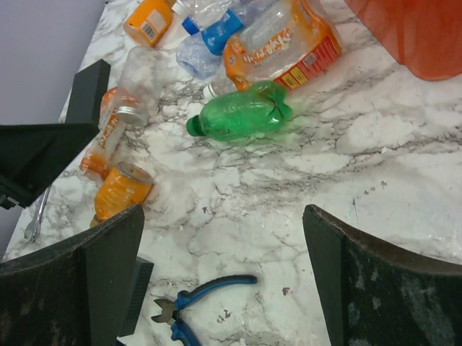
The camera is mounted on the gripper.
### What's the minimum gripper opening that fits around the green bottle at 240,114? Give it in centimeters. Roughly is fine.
6

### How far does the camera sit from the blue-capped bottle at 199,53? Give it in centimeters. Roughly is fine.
45

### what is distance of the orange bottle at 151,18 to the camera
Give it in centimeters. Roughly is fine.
54

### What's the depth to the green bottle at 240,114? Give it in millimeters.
347

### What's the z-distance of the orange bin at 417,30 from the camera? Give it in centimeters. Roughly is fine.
25

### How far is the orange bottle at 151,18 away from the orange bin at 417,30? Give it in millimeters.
465

